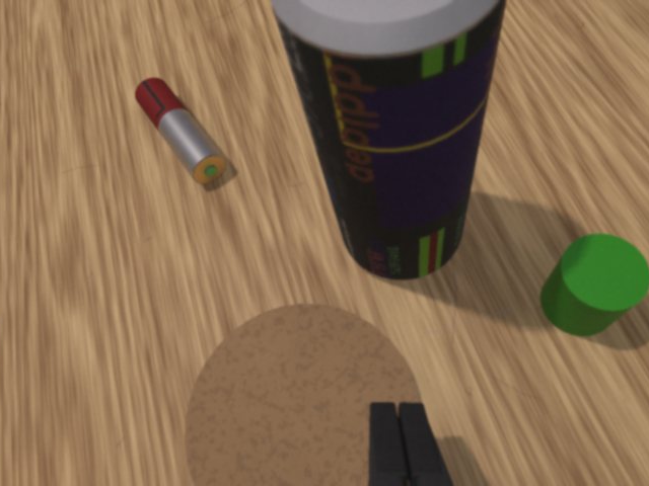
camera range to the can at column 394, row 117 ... 4.6 inches
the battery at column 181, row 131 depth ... 9.7 inches
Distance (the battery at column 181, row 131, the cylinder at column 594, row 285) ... 7.5 inches
